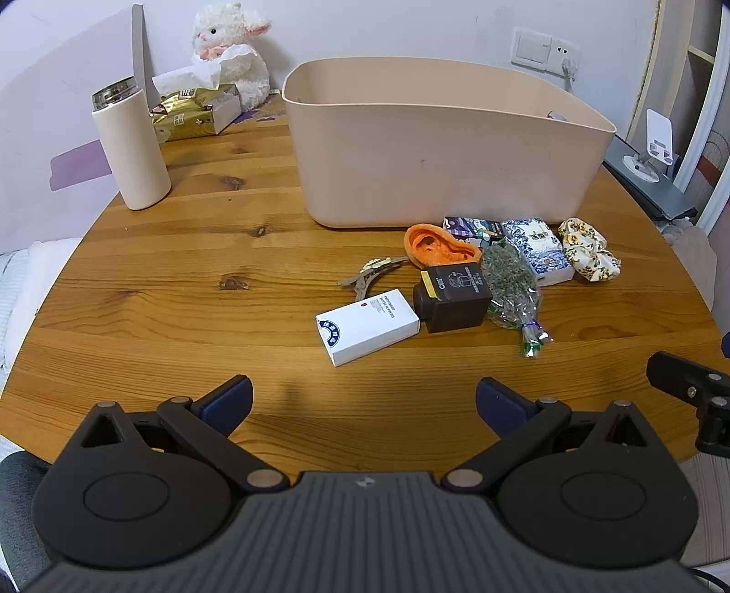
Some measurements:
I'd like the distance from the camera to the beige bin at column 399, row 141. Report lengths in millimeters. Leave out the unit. 217
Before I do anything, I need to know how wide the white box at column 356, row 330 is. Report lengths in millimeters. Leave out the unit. 34
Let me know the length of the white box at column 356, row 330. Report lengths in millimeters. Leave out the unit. 61
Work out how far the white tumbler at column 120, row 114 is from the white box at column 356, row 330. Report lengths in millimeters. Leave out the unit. 324
